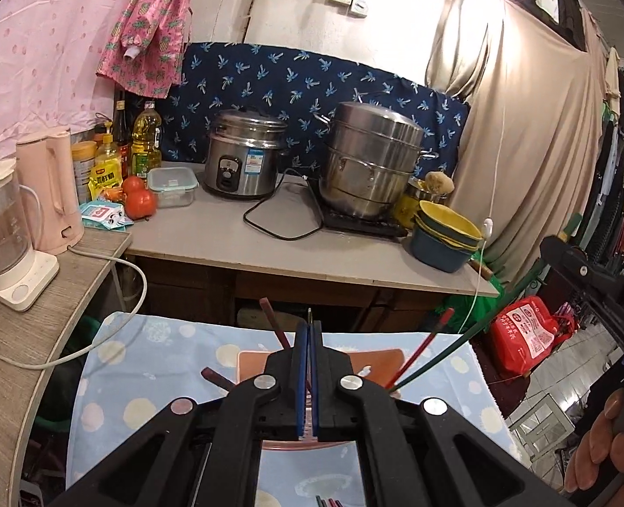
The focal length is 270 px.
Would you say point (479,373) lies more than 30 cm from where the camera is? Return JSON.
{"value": true}
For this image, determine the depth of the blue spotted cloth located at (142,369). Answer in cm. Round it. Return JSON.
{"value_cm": 32}
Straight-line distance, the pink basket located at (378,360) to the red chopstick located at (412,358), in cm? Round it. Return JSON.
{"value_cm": 4}
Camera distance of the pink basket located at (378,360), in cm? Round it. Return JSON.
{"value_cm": 30}
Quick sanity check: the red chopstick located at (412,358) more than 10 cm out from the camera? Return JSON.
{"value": true}
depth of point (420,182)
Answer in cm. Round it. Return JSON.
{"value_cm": 93}
